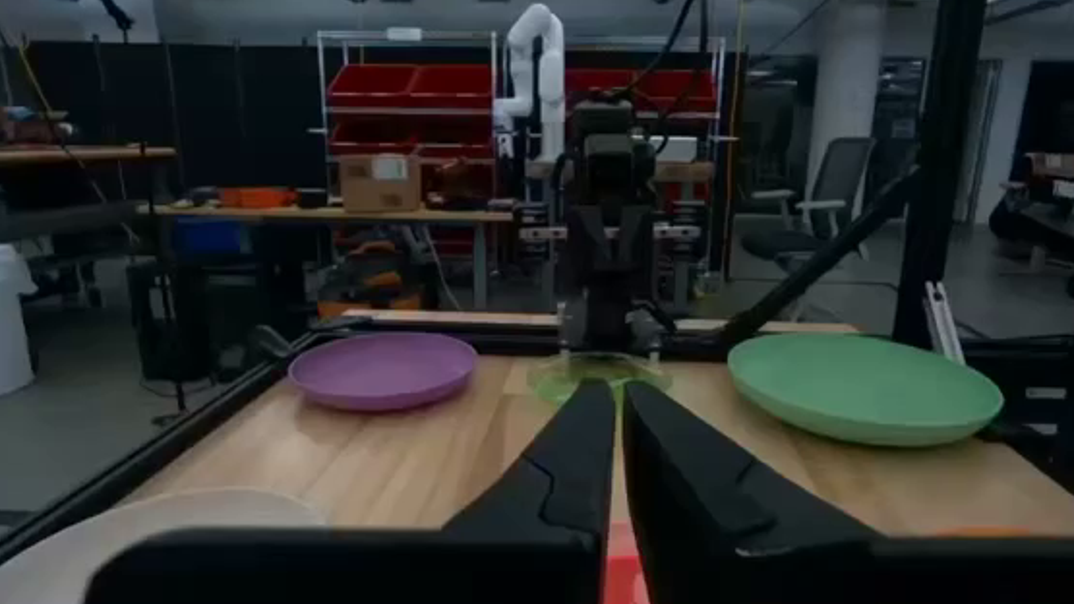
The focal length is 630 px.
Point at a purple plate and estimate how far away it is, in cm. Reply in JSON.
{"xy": [391, 370], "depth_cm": 69.8}
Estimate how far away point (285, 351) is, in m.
0.734
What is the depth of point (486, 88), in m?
4.406
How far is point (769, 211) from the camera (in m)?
4.441
